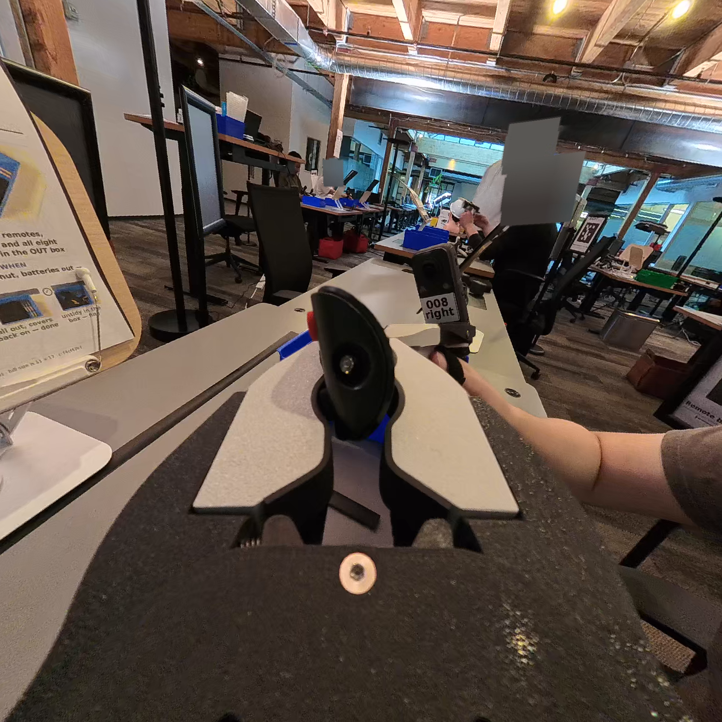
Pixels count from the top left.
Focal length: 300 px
From this vantage point, how far off is the point at (35, 389)?
Answer: It's roughly 0.8 ft from the lens.
Determine whether the point at (667, 481) is positioned farther from the camera than the point at (715, 177).
Answer: No.
what is distance of the point at (139, 265) to the camera
Answer: The depth is 9.7 ft.
Can you tell how far the point at (128, 547) is from the camera?
Answer: Looks like 0.2 ft.
distance from camera to the point at (337, 54)?
Answer: It's about 15.9 ft away.
